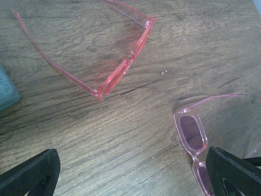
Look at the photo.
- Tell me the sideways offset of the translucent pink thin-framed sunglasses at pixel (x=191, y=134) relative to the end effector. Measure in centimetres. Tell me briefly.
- Probably 9.4 centimeters to the right.
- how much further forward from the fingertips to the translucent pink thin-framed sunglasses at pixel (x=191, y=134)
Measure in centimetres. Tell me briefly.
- Close to 13.8 centimeters.
